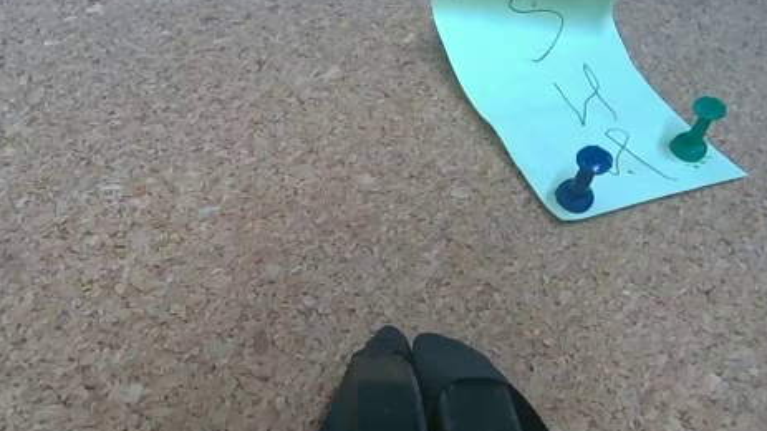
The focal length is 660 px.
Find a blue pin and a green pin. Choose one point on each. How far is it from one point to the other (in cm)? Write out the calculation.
Blue pin: pixel (588, 178), depth ~ 12.8 cm
Green pin: pixel (696, 130), depth ~ 14.0 cm
Difference across the image ~ 3.1 cm
Depth difference = 14.0 - 12.8 = 1.2 cm
Total distance = sqrt(difference across the image**2 + depth difference**2) = sqrt(3.1**2 + 1.2**2) = 3.3 cm
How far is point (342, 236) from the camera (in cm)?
12.2
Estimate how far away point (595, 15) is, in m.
0.165
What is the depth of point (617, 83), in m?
0.161
